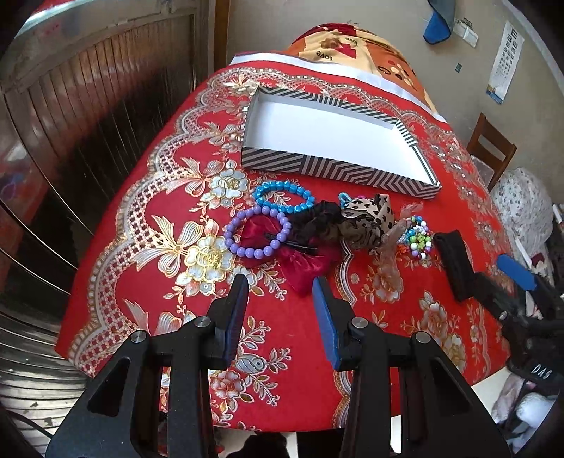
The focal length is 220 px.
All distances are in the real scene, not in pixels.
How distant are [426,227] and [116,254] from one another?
0.41 m

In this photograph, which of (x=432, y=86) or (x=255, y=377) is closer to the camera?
(x=255, y=377)

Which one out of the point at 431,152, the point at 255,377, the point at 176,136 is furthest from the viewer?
the point at 431,152

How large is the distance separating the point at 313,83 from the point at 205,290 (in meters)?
0.52

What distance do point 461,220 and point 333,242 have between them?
320 millimetres

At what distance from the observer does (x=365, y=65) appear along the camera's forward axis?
48.0 cm

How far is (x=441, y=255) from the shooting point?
0.834ft

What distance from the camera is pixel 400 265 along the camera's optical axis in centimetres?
24.3

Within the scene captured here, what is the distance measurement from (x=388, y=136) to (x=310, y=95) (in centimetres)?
19.4

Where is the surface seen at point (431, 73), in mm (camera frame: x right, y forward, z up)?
(687, 597, 709)

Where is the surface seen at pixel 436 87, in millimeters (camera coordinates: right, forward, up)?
(738, 646, 673)

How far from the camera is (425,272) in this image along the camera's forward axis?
24.2 centimetres

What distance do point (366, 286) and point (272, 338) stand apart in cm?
11.6

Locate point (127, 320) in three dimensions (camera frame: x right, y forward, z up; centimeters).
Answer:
(-15.1, 16.5, -8.9)

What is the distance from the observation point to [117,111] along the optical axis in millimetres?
299

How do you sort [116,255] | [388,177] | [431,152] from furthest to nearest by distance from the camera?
[431,152], [388,177], [116,255]

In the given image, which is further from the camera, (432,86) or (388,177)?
(432,86)

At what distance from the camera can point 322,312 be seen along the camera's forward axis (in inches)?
3.74

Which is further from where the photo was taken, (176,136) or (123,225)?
(176,136)

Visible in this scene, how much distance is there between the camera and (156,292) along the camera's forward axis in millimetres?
186

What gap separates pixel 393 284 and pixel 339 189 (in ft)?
0.48

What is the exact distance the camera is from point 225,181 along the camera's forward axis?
270 millimetres

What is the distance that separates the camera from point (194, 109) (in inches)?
14.25
